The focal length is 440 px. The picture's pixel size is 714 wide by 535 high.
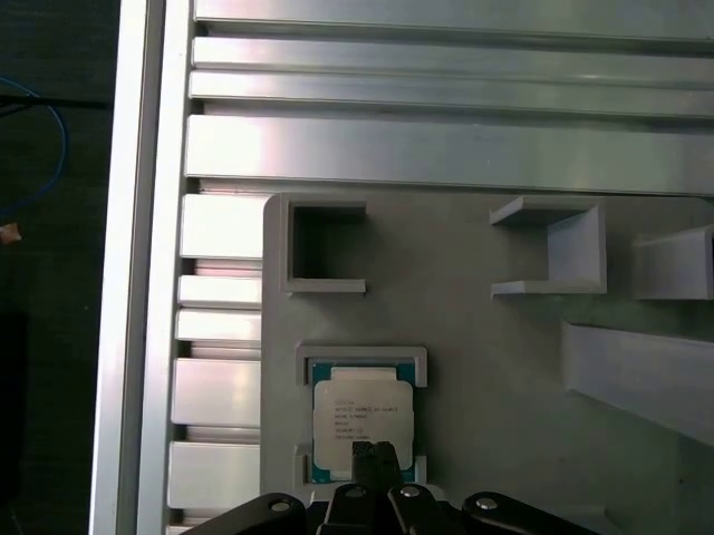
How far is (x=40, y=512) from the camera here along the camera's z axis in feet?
3.39

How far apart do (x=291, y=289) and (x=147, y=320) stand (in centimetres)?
9.0

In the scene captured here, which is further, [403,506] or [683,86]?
[683,86]

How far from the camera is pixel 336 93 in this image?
0.715ft

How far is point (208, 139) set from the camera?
0.22 m

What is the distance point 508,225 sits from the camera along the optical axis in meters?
0.21

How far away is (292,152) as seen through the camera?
8.49 inches

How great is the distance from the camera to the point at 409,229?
0.21m

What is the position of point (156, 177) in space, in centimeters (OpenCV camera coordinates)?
(-9.8, -4.7, 21.4)

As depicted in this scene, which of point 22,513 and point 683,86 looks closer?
point 683,86

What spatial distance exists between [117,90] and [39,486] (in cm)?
119.6

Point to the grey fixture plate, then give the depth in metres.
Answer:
[480,369], 0.205 metres

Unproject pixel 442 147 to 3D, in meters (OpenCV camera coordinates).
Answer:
(0.042, -0.062, 0.216)

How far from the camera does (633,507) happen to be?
0.20 metres

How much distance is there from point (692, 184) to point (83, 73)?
1.29 m

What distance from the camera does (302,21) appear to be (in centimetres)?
21.9

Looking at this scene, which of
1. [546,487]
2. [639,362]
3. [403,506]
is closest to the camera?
[403,506]

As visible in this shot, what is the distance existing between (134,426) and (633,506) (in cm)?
23.9

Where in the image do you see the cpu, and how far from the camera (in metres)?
[359,416], 0.188 metres
